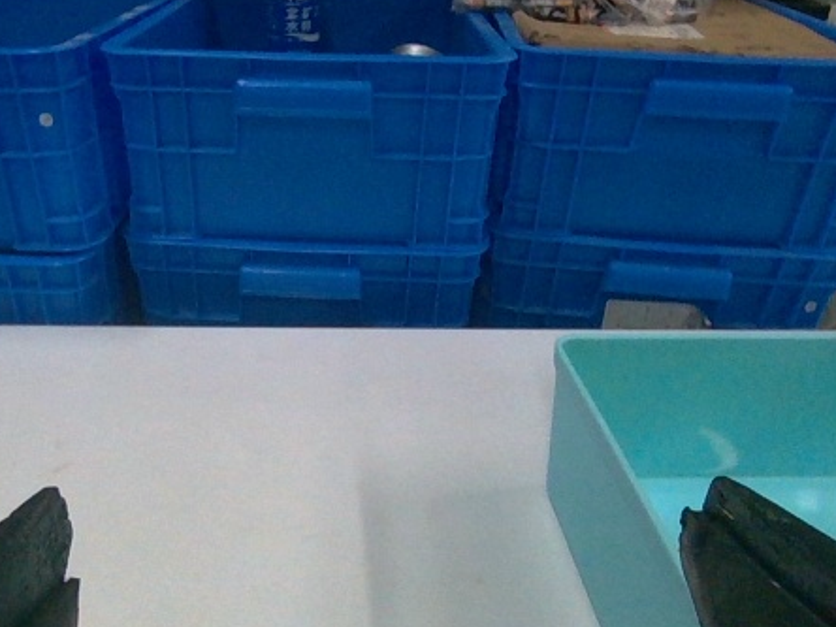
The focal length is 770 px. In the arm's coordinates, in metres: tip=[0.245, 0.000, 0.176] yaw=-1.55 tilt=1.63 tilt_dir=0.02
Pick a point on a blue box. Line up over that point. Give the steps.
Blue box: pixel (603, 477)
Where the gripper would land: below the image
Error right in the image ~ 0.122 m
Error up in the image ~ 0.204 m
Image right, in the arm's axes = (cos(yaw), sin(yaw)) = (cos(-1.55), sin(-1.55)) = (0.021, -1.000)
Image up, in the arm's axes = (-sin(yaw), cos(yaw)) = (1.000, 0.021)
Move = error right * image right + error up * image up = 0.122 * (0.021, -1.000) + 0.204 * (1.000, 0.021) = (0.207, -0.118) m
New position = tip + move = (0.245, 0.000) + (0.207, -0.118) = (0.452, -0.118) m
Distance to move = sqrt(0.207**2 + (-0.118)**2) = 0.238 m
Already lined up (within 0.02 m)? 0.238 >= 0.02, so no
